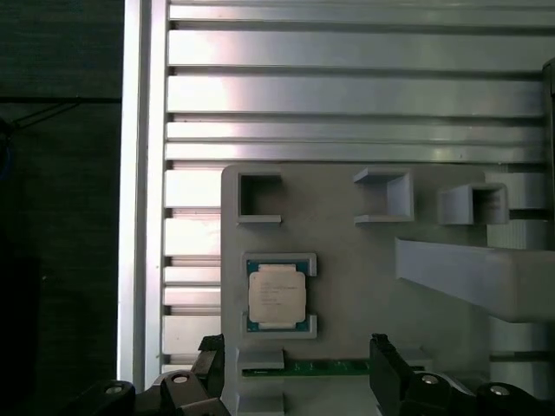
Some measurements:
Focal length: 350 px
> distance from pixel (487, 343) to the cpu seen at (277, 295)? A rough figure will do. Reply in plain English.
Best guess: 18 cm.
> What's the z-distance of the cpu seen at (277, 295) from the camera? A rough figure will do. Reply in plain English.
26 cm.
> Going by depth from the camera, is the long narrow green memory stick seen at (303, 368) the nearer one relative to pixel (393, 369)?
No.
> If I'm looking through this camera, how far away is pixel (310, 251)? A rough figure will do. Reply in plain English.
28 cm, roughly.
